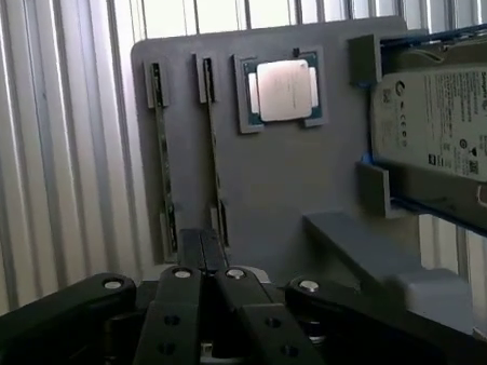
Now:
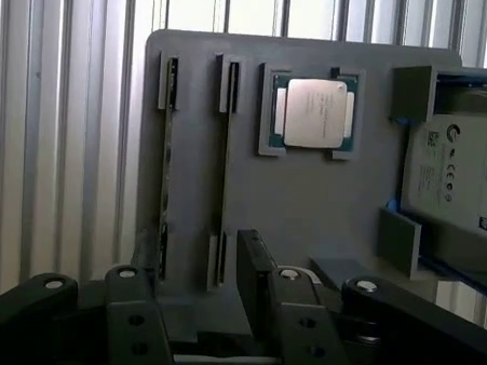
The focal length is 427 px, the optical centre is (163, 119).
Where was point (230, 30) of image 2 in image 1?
[201, 30]
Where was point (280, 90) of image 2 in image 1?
[250, 75]
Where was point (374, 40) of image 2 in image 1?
[327, 18]
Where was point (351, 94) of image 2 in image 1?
[312, 69]
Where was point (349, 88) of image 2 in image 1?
[309, 63]
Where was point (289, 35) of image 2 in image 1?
[252, 25]
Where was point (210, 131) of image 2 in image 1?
[197, 120]
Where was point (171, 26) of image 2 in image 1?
[149, 35]
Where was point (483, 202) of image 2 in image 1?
[428, 142]
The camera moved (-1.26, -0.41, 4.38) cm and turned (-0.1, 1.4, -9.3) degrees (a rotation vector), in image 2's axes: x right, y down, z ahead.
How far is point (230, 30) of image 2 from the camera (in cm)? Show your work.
Match in image 1: (201, 30)
Lens distortion: small
Without the rotation = (201, 30) rotated by (0.1, -1.4, 9.3) degrees = (204, 36)
Shift in x = 204 − 230 = -26 px
Pixels from centre = 204 − 163 = 41 px
Depth = (focal length × move right − pixels from centre × move ahead) / shift = (427 × (-1.26) − 41 × 4.38) / (-26) = (-538.02 − 179.58) / (-26) = -717.6 / (-26) = 27.6 cm
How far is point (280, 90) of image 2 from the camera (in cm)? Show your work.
Match in image 1: (250, 75)
Lens distortion: small
Without the rotation = (250, 75) rotated by (0.1, -1.4, 9.3) degrees = (245, 88)
Shift in x = 245 − 280 = -35 px
Pixels from centre = 245 − 163 = 82 px
Depth = (focal length × move right − pixels from centre × move ahead) / shift = (427 × (-1.26) − 82 × 4.38) / (-35) = (-538.02 − 359.16) / (-35) = -897.18 / (-35) = 25.6 cm
